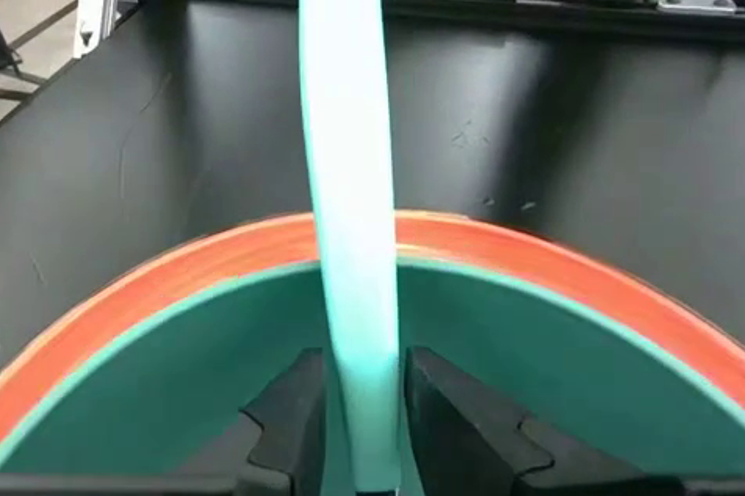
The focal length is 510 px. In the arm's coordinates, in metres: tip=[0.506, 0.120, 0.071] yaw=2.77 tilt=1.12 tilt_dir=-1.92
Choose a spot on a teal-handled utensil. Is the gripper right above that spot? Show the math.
Teal-handled utensil: pixel (349, 232)
Spot straight below the gripper: (364, 366)
Gap right in the picture ≈ -0.004 m
Gap up in the picture ≈ 0.009 m
Picture right, in the arm's axes = (cos(yaw), sin(yaw)) = (cos(2.77), sin(2.77)) = (-0.932, 0.363)
Picture up, in the arm's axes = (-sin(yaw), cos(yaw)) = (-0.363, -0.932)
Move = gap right × picture right + gap up × picture up = -0.004 × (-0.932, 0.363) + 0.009 × (-0.363, -0.932) = (0.000, -0.010) m
Goal = tip + move = (0.506, 0.120) + (0.000, -0.010) = (0.506, 0.110) m
Distance to move = √(0.000² + (-0.010)²) = 0.010 m
Lined up (within 0.02 m)? 0.010 < 0.02, so yes
